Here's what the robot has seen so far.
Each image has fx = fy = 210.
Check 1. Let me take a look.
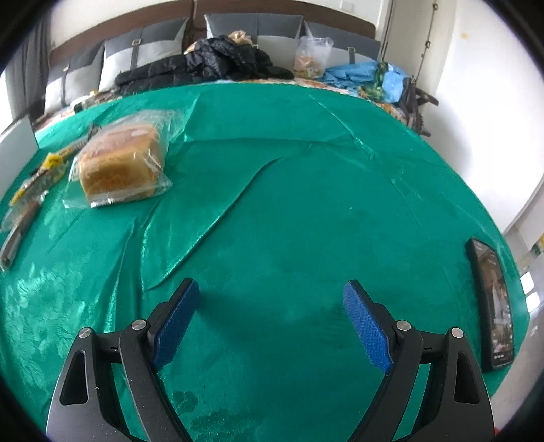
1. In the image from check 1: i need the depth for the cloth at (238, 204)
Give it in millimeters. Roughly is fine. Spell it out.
one hundred sixty-one millimetres
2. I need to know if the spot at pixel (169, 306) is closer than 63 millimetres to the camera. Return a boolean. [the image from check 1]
false
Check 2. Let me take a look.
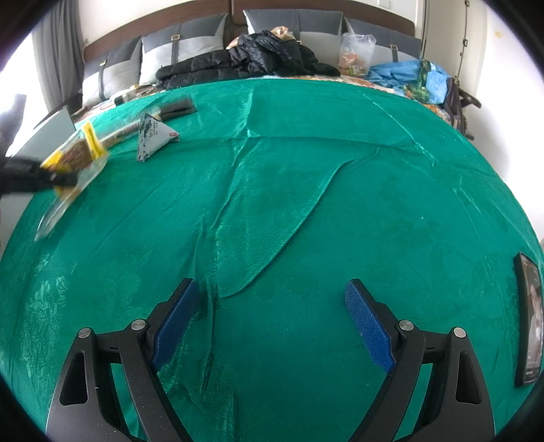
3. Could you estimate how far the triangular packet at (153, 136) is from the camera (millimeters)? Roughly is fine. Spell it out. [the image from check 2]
two hundred one millimetres
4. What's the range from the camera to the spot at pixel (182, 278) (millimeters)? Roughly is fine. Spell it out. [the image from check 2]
one hundred nineteen millimetres
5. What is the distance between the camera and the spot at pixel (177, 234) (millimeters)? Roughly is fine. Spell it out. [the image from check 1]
one hundred thirty-eight millimetres
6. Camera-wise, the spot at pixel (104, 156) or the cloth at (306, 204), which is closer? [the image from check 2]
the cloth at (306, 204)
